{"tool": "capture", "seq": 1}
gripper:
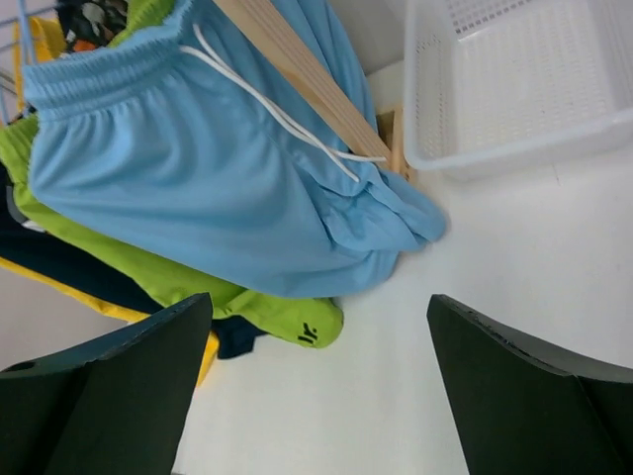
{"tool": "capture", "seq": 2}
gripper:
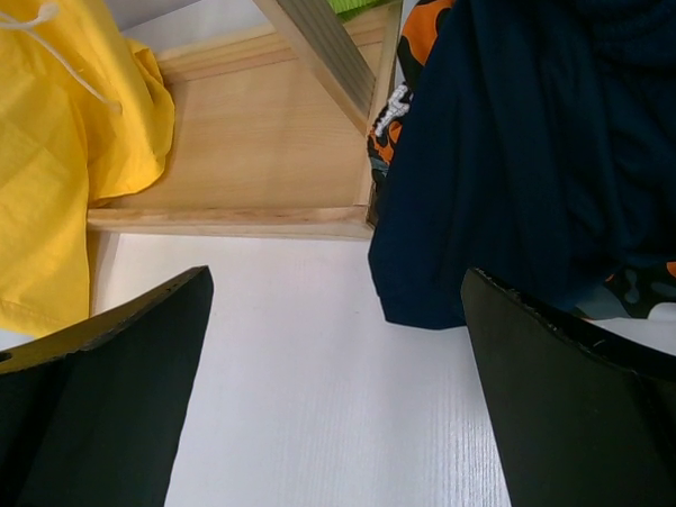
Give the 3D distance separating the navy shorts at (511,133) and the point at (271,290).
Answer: 0.302 m
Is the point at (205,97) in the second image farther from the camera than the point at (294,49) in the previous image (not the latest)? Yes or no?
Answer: yes
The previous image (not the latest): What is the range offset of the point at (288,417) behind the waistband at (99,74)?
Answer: 0.218 m
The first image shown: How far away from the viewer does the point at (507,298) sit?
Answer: 0.420 m
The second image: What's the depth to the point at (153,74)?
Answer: 0.614 m
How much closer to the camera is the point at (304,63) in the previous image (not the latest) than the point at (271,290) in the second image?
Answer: 0.105 m
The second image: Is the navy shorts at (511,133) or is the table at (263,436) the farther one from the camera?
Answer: the table
